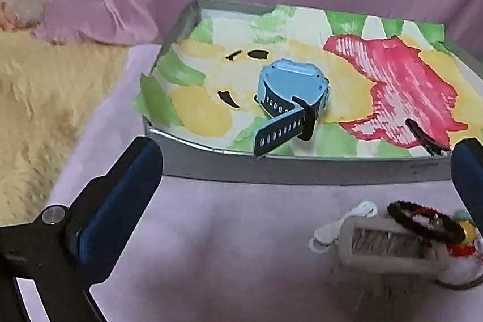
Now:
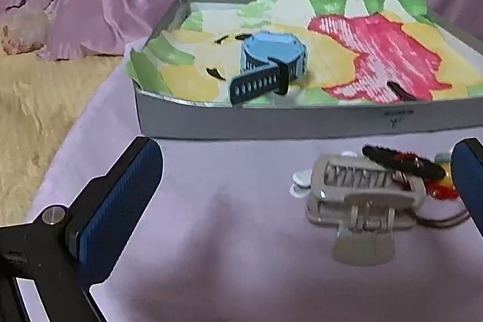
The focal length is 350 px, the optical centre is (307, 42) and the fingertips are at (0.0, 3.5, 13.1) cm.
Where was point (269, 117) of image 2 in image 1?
[290, 166]
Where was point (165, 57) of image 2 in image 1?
[174, 77]
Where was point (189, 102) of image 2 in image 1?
[206, 146]
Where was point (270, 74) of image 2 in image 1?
[295, 119]
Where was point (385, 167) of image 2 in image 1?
[410, 230]
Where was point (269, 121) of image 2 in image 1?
[290, 169]
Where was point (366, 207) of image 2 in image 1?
[390, 275]
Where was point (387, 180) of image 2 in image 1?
[411, 244]
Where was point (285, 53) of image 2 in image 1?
[308, 91]
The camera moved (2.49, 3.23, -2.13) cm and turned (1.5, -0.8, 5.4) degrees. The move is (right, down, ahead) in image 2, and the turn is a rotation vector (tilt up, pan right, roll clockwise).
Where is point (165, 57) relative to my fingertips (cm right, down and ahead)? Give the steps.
In image 1: (174, 77)
Lens distortion: small
Corrected for the turn = (174, 77) rotated by (-1.5, 0.8, -5.4) degrees = (183, 98)
Shift in y = 98 - 57 = 41 px
Pixels from centre = 98 - 42 = 56 px
Depth = (focal length × move down - pixels from centre × move ahead) / shift = (350 × 3.23 - 56 × (-2.13)) / 41 = (1130.5 - (-119.28)) / 41 = 1249.78 / 41 = 30.5 cm
Right of the camera ≈ -13.2 cm
Down from the camera ≈ 1.4 cm
From the fingertips = (right, down, depth) - fingertips = (-13.2, 1.4, 30.5) - (0.0, 3.5, 13.1) = (-13.2, -2.1, 17.4) cm
Between the fingers? no
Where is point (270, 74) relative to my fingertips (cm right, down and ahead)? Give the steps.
In image 1: (295, 119)
Lens distortion: small
Corrected for the turn = (295, 119) rotated by (-1.5, 0.8, -5.4) degrees = (308, 129)
Shift in y = 129 - 74 = 55 px
Pixels from centre = 129 - 42 = 87 px
Depth = (focal length × move down - pixels from centre × move ahead) / shift = (350 × 3.23 - 87 × (-2.13)) / 55 = (1130.5 - (-185.31)) / 55 = 1315.81 / 55 = 23.9 cm
Right of the camera = (x - centre x) × depth / focal length = (270 - 307) × 23.9 / 350 = -2.5 cm
Down from the camera = (y - centre y) × depth / focal length = (74 - 42) × 23.9 / 350 = 2.2 cm
From the fingertips = (right, down, depth) - fingertips = (-2.5, 2.2, 23.9) - (0.0, 3.5, 13.1) = (-2.5, -1.3, 10.8) cm
Between the fingers? no
